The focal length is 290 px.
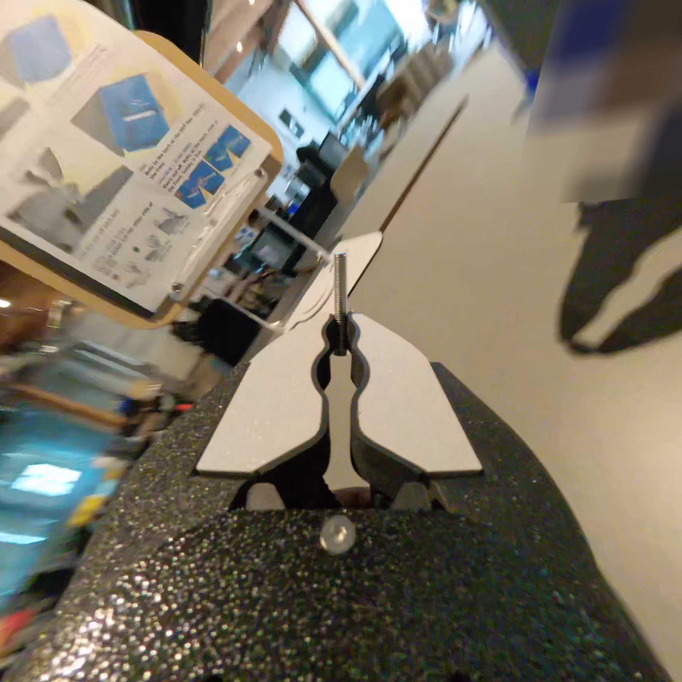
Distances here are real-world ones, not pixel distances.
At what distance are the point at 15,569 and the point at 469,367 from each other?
25.635 ft

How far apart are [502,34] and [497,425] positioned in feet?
0.478

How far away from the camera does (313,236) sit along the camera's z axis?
245.5 cm

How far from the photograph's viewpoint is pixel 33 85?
0.337 meters

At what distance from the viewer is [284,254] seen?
2.343 meters

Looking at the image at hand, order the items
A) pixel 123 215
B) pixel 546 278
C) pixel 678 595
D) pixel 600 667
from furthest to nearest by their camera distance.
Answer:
pixel 123 215 > pixel 546 278 > pixel 678 595 > pixel 600 667

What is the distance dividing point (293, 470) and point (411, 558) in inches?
1.22

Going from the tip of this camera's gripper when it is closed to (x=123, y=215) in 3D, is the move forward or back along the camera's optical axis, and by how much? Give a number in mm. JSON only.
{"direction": "forward", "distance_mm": 212}

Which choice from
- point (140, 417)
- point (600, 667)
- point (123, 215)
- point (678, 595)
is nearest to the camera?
point (600, 667)

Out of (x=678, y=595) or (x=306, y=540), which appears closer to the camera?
(x=306, y=540)

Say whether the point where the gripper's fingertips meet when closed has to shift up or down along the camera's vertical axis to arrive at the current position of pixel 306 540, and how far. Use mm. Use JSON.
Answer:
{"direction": "down", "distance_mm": 44}

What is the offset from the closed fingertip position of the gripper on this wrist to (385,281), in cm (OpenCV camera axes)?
(4.9, -5.5, 16.9)

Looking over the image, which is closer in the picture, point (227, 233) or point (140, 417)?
point (227, 233)

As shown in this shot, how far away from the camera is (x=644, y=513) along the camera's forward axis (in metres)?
0.098

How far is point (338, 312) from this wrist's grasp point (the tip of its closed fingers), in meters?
0.023

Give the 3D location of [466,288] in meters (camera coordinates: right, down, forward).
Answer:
(0.096, -0.040, 0.217)

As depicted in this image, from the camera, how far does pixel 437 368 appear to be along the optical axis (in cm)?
9.6

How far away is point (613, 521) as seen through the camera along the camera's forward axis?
0.335 ft

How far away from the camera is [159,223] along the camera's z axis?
0.368 meters

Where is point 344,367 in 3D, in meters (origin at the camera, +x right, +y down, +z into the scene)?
(0.004, 0.026, 0.281)

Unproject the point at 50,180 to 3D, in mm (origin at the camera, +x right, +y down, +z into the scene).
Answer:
(-340, -188, 335)

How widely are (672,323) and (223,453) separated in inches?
6.97

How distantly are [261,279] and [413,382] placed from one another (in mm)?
4179

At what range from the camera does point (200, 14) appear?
2696 mm

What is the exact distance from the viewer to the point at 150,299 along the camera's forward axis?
0.369m

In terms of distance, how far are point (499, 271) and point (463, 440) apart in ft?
0.562

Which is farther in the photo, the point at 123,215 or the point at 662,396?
the point at 123,215
